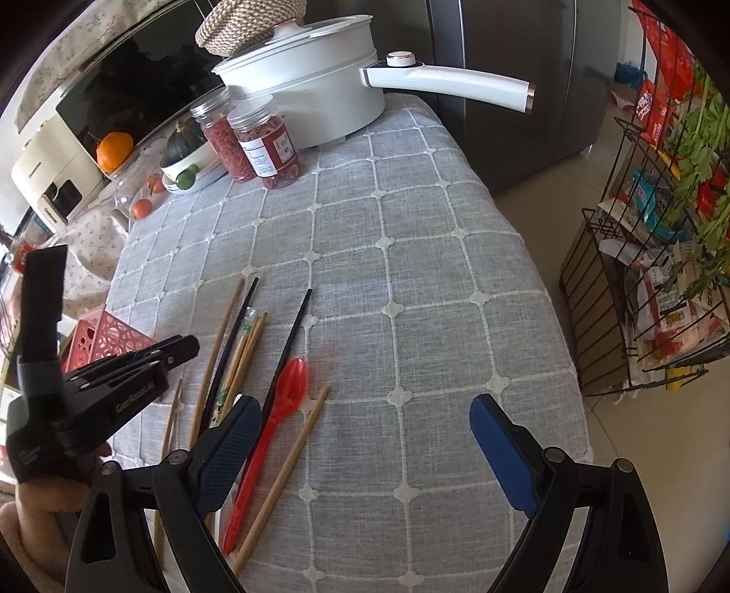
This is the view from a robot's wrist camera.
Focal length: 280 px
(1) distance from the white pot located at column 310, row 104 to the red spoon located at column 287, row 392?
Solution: 13.0 in
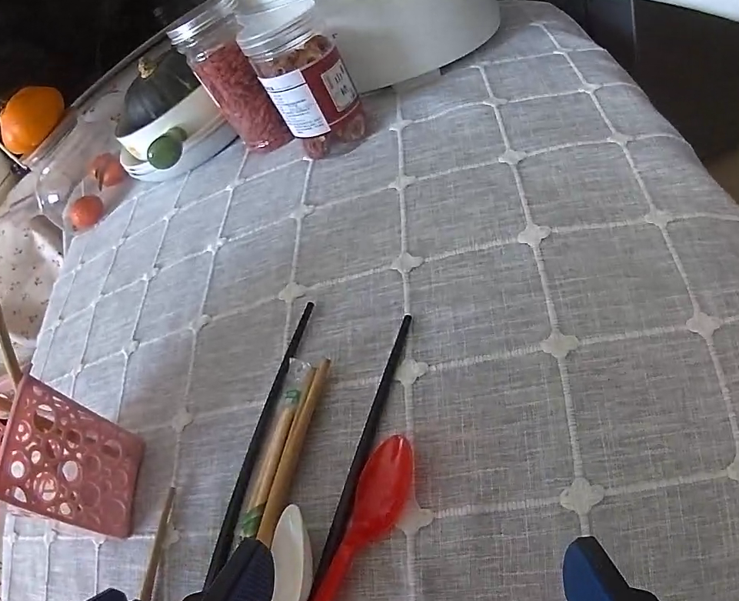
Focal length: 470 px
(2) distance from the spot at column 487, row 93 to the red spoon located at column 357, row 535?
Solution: 12.5 in
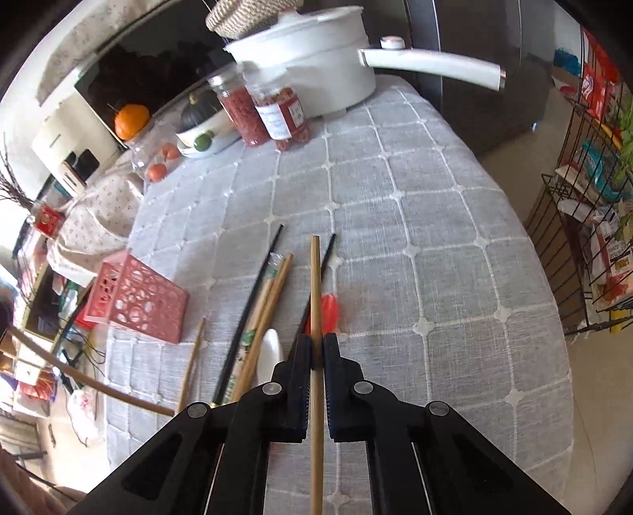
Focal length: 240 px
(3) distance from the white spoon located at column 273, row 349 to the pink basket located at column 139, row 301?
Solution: 5.7 in
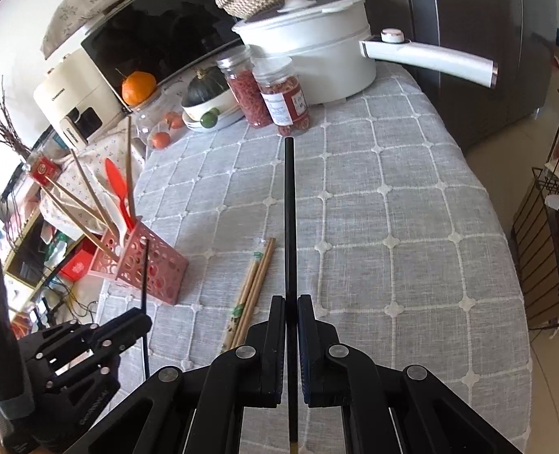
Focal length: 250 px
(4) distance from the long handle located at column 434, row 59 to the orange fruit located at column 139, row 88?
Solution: 20.8 in
